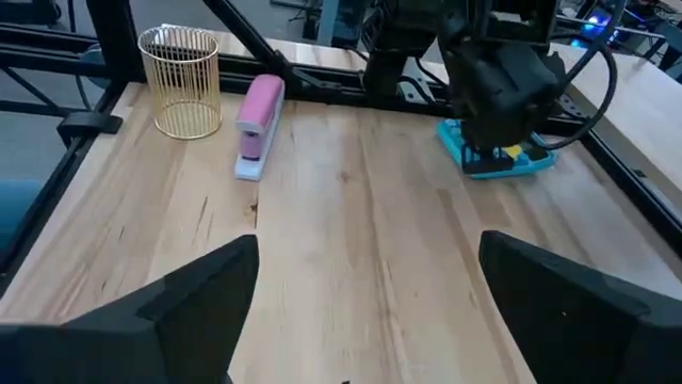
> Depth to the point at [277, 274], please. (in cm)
around 31.8 centimeters
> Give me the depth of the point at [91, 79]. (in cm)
around 45.1 centimeters
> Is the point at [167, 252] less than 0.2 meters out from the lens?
no
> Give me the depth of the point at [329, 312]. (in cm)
around 30.5 centimeters
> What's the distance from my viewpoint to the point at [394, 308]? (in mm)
around 319 millimeters
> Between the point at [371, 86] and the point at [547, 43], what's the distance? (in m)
around 0.273 meters
